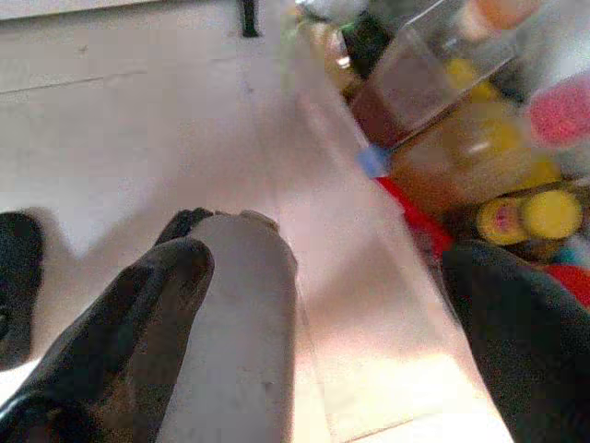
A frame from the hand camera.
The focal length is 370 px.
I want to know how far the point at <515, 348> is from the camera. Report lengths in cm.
7.0 cm
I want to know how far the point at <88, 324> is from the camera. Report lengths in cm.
6.1 cm
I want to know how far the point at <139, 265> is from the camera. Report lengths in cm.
7.8 cm
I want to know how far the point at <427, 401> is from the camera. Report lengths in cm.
51.3 cm
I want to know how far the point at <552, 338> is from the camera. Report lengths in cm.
6.2 cm
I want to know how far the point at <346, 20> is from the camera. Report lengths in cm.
32.6 cm
